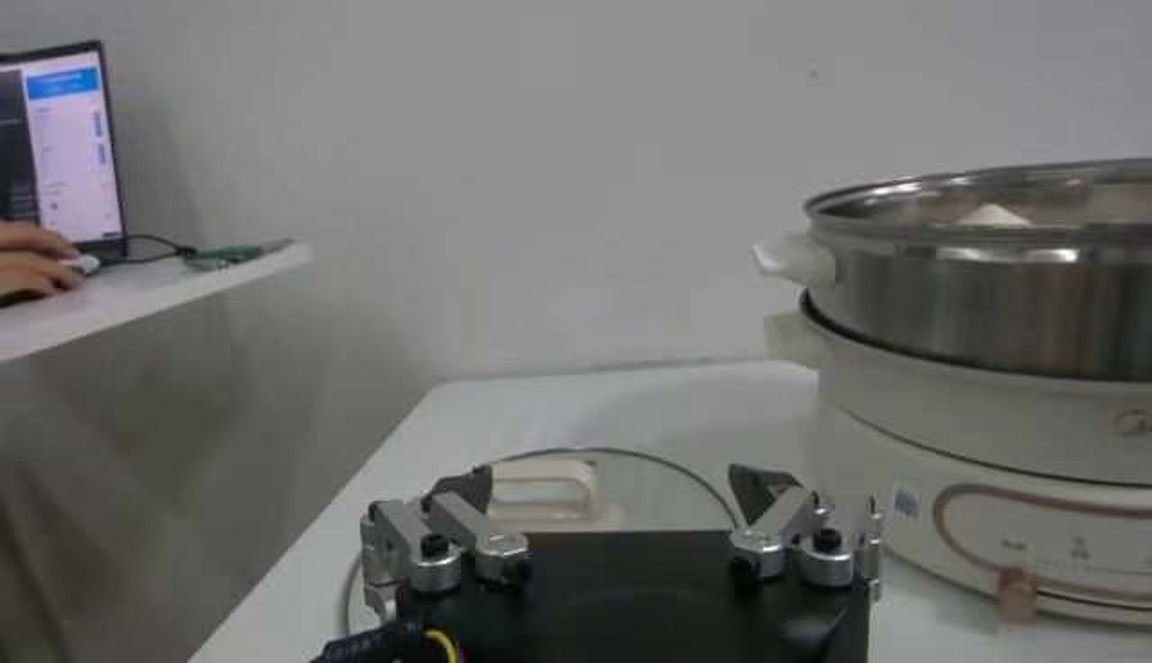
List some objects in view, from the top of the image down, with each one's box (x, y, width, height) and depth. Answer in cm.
laptop: [0, 41, 126, 222], 73.0 cm
stainless steel steamer pot: [754, 159, 398, 223], 26.8 cm
white electric cooker: [765, 308, 387, 315], 30.4 cm

